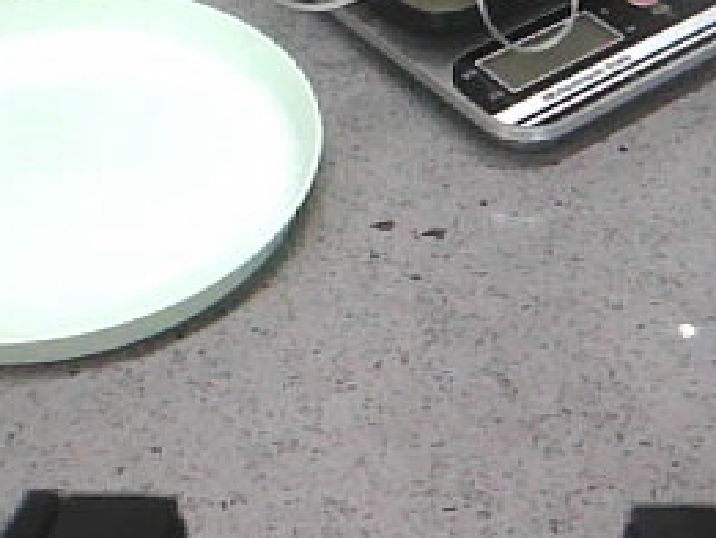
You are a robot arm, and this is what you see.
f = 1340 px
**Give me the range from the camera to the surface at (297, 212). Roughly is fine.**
45 cm.

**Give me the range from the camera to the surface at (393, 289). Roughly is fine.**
42 cm.

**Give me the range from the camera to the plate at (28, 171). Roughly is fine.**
46 cm.

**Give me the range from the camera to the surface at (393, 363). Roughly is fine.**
40 cm.

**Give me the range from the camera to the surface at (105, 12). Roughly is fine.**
51 cm.

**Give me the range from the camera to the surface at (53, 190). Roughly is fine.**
45 cm.

